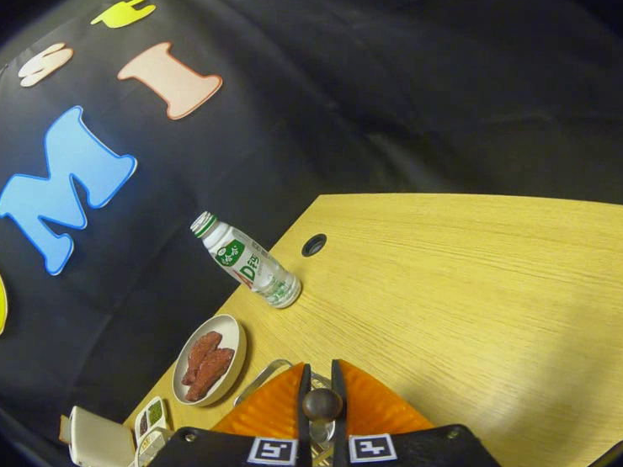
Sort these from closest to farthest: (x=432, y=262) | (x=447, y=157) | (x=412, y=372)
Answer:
(x=412, y=372) < (x=432, y=262) < (x=447, y=157)

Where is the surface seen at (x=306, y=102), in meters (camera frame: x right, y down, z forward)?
(-0.016, -0.399, 0.654)

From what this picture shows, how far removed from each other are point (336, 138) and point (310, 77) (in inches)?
8.29

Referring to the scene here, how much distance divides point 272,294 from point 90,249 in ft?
1.486

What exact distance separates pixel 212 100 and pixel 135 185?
29.0 centimetres

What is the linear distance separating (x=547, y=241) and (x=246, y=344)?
1.333ft

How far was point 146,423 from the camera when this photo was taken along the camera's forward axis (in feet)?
1.160

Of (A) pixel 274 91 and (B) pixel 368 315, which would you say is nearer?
(B) pixel 368 315

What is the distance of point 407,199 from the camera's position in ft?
1.390

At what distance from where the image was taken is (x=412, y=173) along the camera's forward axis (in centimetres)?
70.0

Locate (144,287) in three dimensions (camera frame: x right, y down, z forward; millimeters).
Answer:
(-384, 131, 537)

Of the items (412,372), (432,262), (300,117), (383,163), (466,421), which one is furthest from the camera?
(383,163)

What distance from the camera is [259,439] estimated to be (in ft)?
0.202

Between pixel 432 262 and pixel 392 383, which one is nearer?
pixel 392 383

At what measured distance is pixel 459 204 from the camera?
1.053 feet

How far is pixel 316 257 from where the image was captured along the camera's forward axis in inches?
18.39

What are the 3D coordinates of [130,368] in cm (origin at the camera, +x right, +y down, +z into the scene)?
(-46.3, 36.9, 49.8)

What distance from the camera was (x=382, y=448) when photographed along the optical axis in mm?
55

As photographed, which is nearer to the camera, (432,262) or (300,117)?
(432,262)

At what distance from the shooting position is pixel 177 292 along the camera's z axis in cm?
57.6

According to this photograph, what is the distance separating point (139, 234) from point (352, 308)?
495 mm

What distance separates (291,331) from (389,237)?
200mm

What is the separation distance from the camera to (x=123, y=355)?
1.622ft
